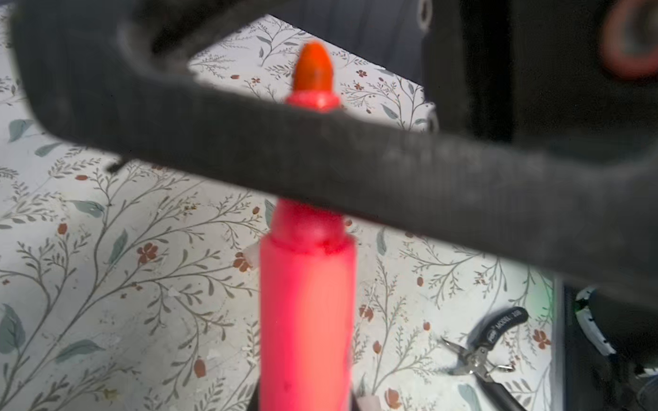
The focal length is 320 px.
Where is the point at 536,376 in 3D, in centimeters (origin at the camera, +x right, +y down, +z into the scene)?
(15.8, 12.3, 26.2)

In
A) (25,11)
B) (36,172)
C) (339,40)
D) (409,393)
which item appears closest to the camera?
(25,11)

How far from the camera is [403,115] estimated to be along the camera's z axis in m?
0.43

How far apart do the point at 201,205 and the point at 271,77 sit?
8.38 inches

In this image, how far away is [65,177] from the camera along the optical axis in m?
0.26

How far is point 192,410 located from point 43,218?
0.18m

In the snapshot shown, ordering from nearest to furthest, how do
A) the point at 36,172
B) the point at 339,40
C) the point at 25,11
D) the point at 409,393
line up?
1. the point at 25,11
2. the point at 409,393
3. the point at 36,172
4. the point at 339,40

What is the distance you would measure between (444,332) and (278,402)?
24.1 cm

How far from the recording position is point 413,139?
1.24 inches

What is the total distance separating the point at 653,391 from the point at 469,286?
0.14m

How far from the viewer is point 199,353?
0.684ft

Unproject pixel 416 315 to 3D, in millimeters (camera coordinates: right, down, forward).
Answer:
(69, 83, 267)

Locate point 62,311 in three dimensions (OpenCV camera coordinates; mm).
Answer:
(-181, 67, 200)

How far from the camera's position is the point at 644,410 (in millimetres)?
253

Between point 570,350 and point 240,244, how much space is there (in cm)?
28.1

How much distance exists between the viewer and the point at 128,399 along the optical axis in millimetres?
183

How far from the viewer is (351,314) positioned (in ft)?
0.18

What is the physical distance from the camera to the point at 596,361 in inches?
10.79

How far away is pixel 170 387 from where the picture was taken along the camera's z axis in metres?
0.19

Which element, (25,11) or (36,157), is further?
(36,157)

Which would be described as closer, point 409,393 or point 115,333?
point 115,333

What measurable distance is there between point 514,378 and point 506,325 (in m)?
0.04

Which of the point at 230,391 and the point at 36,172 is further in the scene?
the point at 36,172
